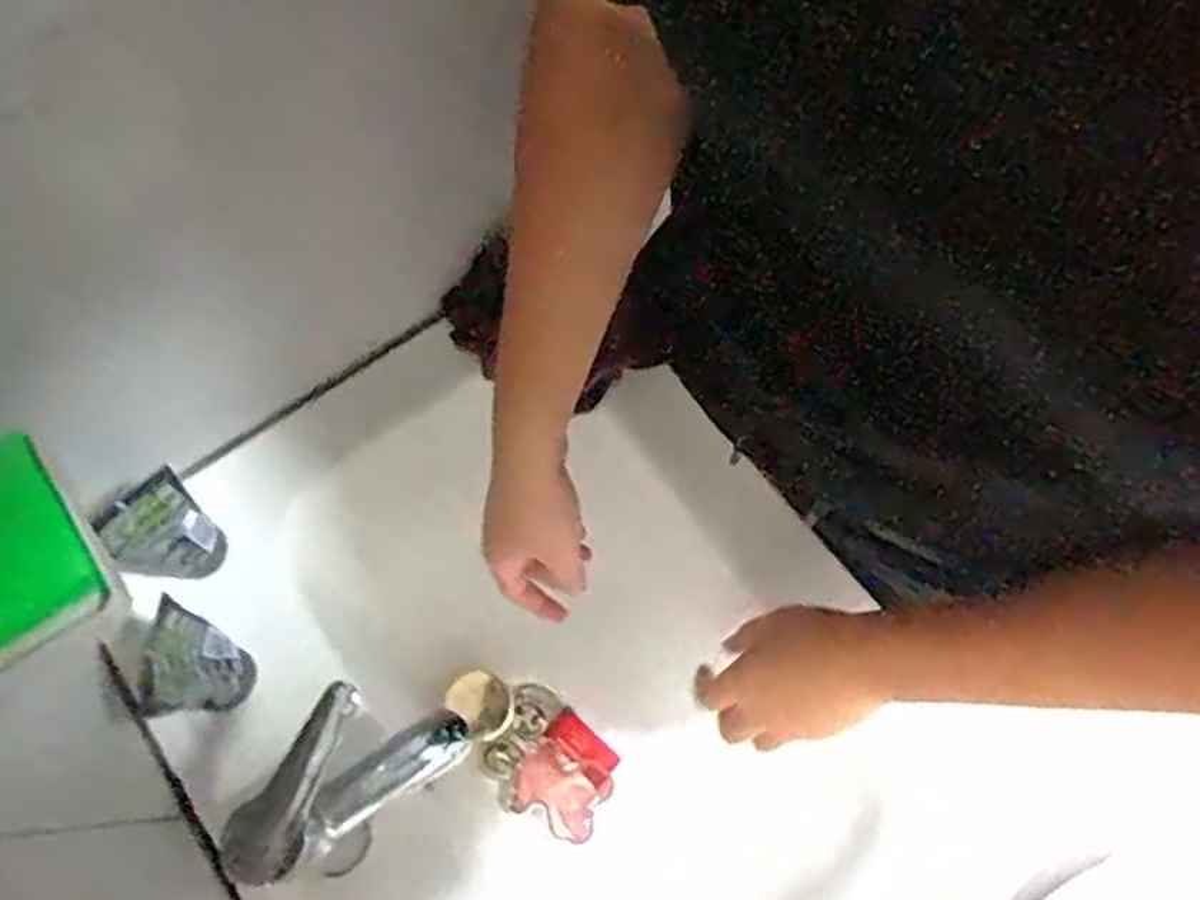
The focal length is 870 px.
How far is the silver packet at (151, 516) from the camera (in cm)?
62.3
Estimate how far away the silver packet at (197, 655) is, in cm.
58.1
